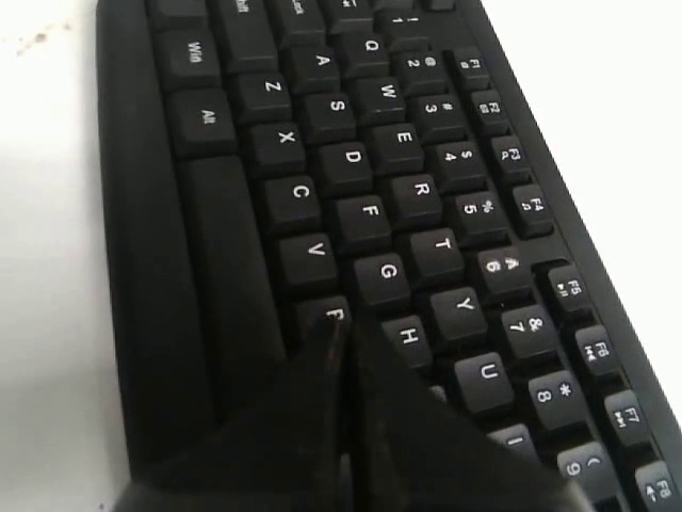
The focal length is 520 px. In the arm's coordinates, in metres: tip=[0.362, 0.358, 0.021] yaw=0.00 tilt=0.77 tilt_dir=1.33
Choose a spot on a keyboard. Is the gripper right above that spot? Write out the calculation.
Keyboard: pixel (352, 159)
Where the gripper would land: (333, 388)
Offset right in the picture ≈ 0.005 m
Offset up in the picture ≈ 0.068 m
Picture right, in the arm's axes = (cos(yaw), sin(yaw)) = (cos(0.00), sin(0.00)) = (1.000, 0.000)
Picture up, in the arm's axes = (-sin(yaw), cos(yaw)) = (0.000, 1.000)
Move = offset right × picture right + offset up × picture up = 0.005 × (1.000, 0.000) + 0.068 × (0.000, 1.000) = (0.005, 0.068) m
Goal = tip + move = (0.362, 0.358) + (0.005, 0.068) = (0.367, 0.426) m
Length of the move = √(0.005² + 0.068²) = 0.068 m
Lined up (within 0.02 m)? 0.068 ≥ 0.02, so no
